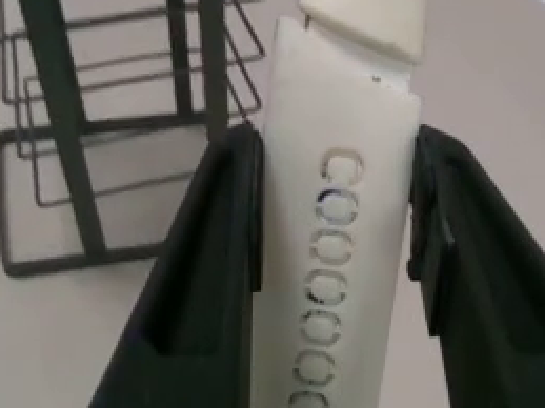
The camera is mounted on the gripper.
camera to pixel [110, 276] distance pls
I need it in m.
0.382m
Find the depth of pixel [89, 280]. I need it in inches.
14.9in
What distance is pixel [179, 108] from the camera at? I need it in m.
0.469m
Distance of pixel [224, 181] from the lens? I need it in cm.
10.9cm
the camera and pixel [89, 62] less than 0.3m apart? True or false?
false
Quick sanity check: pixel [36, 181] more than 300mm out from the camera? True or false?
true
